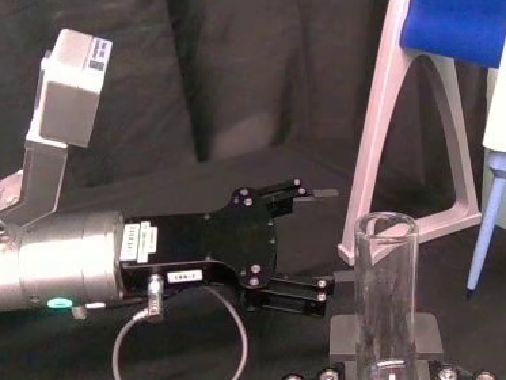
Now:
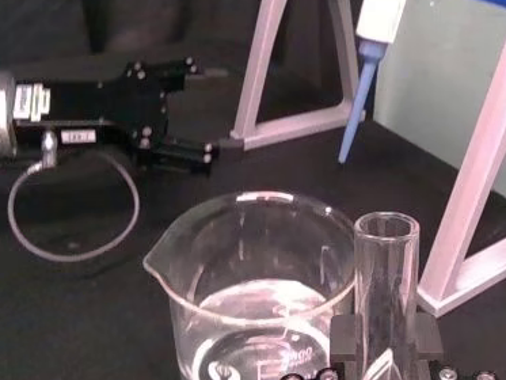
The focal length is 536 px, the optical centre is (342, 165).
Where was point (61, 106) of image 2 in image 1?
[168, 243]
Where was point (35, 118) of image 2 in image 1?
[142, 259]
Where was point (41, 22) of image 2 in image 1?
[152, 137]
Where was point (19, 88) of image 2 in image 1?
[127, 228]
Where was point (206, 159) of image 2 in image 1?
[320, 297]
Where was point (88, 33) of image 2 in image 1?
[195, 143]
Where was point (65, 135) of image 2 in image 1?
[172, 275]
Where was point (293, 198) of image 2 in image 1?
hidden
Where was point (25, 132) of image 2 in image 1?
[131, 274]
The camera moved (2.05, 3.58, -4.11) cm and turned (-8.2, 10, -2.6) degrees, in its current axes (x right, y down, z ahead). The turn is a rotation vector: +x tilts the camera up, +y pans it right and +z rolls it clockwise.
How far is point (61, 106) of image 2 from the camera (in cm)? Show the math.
Match in image 1: (168, 243)
Lens distortion: small
With the camera's turn undone = (168, 243) rotated by (8.2, -10, 2.6) degrees = (58, 158)
Parallax in y = 158 - 106 = 52 px
Pixels from centre = 158 - 165 = -7 px
Depth = (focal length * move down - pixels from centre * move ahead) / parallax = (536 * 3.58 - (-7) * (-4.11)) / 52 = (1918.88 - 28.77) / 52 = 1890.11 / 52 = 36.3 cm
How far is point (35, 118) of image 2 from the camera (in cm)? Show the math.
Match in image 1: (142, 259)
Lens distortion: small
With the camera's turn undone = (142, 259) rotated by (8.2, -10, 2.6) degrees = (28, 174)
Parallax in y = 174 - 118 = 56 px
Pixels from centre = 174 - 165 = 9 px
Depth = (focal length * move down - pixels from centre * move ahead) / parallax = (536 * 3.58 - 9 * (-4.11)) / 56 = (1918.88 - (-36.99)) / 56 = 1955.87 / 56 = 34.9 cm
